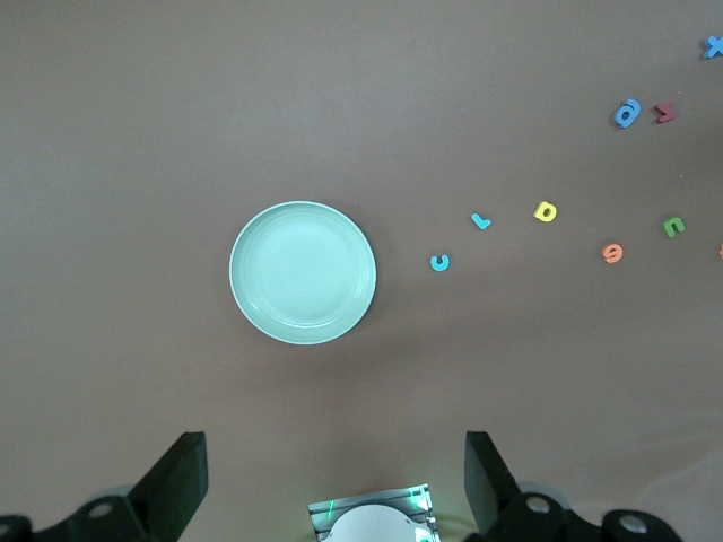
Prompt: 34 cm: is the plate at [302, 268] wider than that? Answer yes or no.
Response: no

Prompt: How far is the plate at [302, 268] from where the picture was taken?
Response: Roughly 60.8 cm.

